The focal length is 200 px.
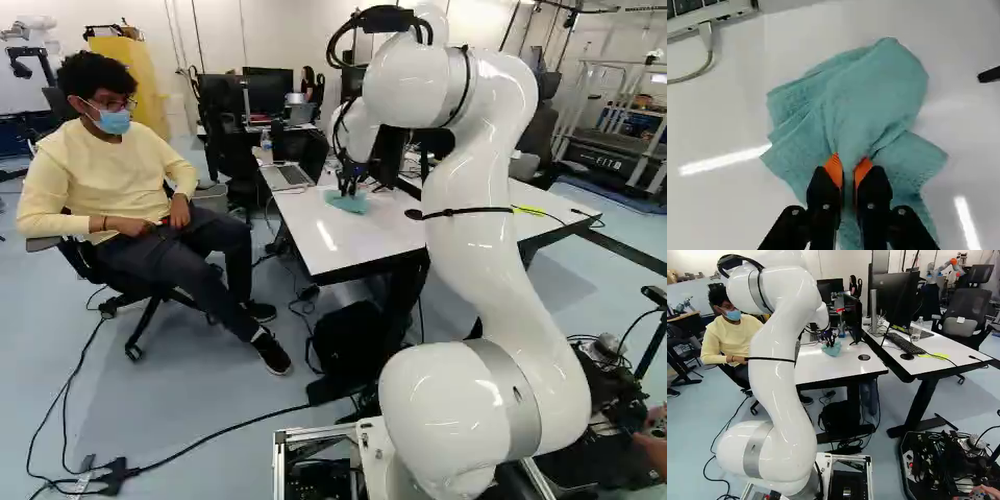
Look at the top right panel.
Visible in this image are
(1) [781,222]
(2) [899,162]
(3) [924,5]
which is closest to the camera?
(1) [781,222]

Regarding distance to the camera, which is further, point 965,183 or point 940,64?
point 940,64

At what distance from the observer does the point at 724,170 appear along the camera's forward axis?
225mm

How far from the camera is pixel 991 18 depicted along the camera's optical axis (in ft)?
0.734

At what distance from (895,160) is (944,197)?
0.240ft

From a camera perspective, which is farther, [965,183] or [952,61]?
[952,61]

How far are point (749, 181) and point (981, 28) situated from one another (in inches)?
12.44

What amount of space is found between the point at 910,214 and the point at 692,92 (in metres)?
0.260

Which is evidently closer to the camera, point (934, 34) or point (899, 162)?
point (899, 162)

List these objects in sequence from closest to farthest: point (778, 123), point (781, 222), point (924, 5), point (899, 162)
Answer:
point (781, 222)
point (899, 162)
point (778, 123)
point (924, 5)

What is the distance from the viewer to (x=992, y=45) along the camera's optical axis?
21.9cm

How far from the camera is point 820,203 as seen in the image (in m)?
0.125

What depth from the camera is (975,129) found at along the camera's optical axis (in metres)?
0.207

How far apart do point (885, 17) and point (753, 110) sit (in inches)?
7.44

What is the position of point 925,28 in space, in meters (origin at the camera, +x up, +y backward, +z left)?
(0.114, -0.230, -0.109)

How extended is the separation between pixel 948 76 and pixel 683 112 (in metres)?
0.305

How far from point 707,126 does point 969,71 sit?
30.2 cm

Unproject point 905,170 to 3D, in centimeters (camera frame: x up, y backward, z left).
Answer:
(-4.3, -18.6, -6.9)

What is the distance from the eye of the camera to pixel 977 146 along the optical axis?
205mm

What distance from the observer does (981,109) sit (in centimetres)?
21.0

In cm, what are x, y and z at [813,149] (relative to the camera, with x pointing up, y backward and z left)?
(-2.4, -19.5, 1.9)

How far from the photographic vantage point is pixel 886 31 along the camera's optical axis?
0.234 metres

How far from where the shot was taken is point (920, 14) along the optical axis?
9.20 inches
